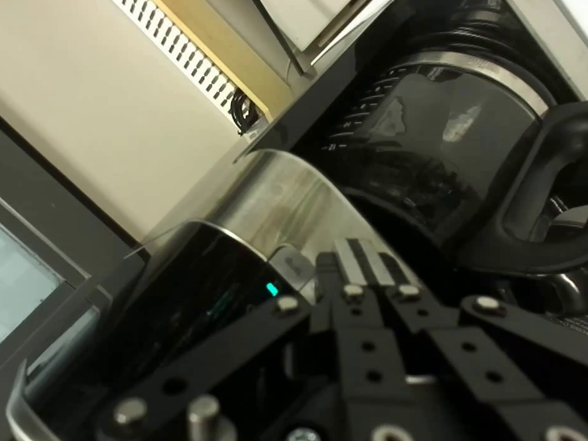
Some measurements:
Input: Determine whether the small grey button at column 294, row 266 is positioned at a distance of less than 400 millimeters from the camera. Return JSON.
Output: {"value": true}
Input: Determine whether the coffee pot at column 445, row 164 is positioned at a distance of less than 170 millimeters from the camera. Return JSON.
Output: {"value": false}
Input: Determine whether point column 38, row 320 is positioned at a distance of less than 700 millimeters from the camera. Return JSON.
Output: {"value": true}
Input: Determine whether point column 156, row 92 is positioned at a distance of less than 1000 millimeters from the camera. Return JSON.
Output: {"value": true}
Input: Determine whether point column 575, row 244 is positioned at a distance of less than 140 millimeters from the camera. Return JSON.
Output: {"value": false}
Input: Determine whether point column 446, row 90 is positioned at a distance of less than 200 millimeters from the camera. Return JSON.
Output: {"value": false}
Input: Depth ordering question: point column 347, row 55 in front of point column 430, row 395 relative to the camera? Return JSON.
Output: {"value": false}
